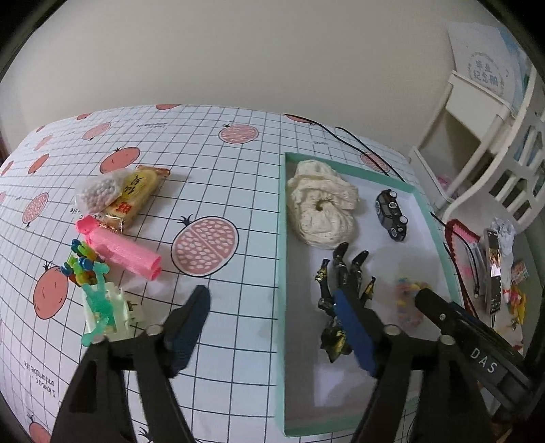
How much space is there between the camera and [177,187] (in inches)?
9.27

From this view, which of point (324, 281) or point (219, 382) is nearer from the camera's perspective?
point (219, 382)

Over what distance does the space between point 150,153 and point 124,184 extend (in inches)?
4.59

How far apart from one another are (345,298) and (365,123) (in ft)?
1.634

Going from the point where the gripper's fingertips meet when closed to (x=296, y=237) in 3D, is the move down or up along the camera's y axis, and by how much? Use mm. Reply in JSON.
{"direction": "up", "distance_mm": 30}

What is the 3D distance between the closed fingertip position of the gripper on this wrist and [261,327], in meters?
0.058

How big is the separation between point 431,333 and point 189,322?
264 mm

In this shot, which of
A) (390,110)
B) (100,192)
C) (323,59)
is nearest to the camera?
(100,192)

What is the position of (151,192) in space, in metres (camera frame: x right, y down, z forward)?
(-0.138, -0.046, 0.208)

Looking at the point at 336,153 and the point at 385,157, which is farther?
the point at 385,157

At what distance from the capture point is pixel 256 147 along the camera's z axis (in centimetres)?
30.7

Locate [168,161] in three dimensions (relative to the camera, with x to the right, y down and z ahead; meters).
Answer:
(-0.148, -0.103, 0.261)

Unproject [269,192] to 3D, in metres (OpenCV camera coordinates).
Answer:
(-0.003, -0.051, 0.255)

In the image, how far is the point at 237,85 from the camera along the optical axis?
1.200ft

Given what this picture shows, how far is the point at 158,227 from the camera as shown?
200 mm

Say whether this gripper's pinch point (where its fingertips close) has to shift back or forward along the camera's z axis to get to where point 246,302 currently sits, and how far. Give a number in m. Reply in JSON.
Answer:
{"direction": "forward", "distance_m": 0.045}

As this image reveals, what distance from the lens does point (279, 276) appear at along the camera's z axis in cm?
17.9

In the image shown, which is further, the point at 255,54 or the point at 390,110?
the point at 390,110

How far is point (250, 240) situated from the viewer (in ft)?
0.694

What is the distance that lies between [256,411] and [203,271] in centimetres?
13.3

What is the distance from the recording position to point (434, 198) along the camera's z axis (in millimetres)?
383

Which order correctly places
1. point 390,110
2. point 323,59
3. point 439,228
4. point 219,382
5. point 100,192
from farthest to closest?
point 390,110 > point 323,59 > point 439,228 > point 100,192 > point 219,382

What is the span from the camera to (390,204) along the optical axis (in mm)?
239

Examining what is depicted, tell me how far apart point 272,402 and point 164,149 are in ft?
1.141

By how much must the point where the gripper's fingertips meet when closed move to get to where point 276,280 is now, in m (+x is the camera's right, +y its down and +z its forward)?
(0.005, 0.010, 0.061)

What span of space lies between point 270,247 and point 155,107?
0.423 metres

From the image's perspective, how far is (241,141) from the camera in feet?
1.021
